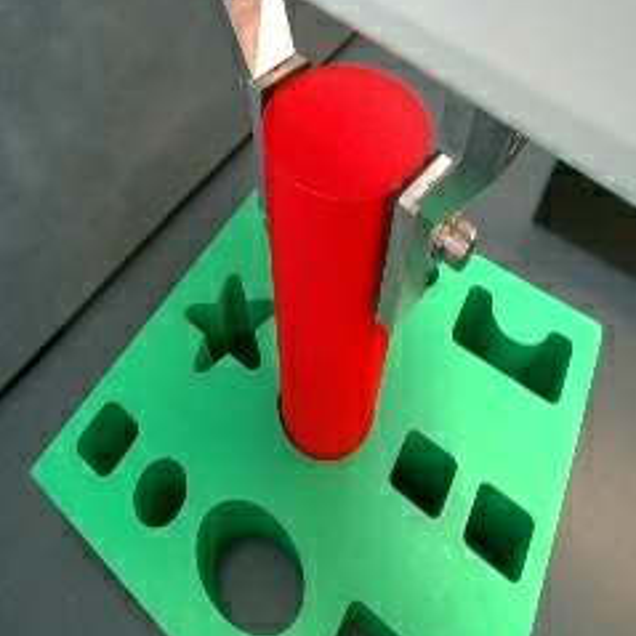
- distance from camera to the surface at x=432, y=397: 22.6 cm
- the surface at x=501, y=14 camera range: 6.5 cm
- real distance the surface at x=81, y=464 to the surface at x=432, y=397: 18.6 cm
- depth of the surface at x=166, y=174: 35.0 cm
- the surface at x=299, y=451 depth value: 21.2 cm
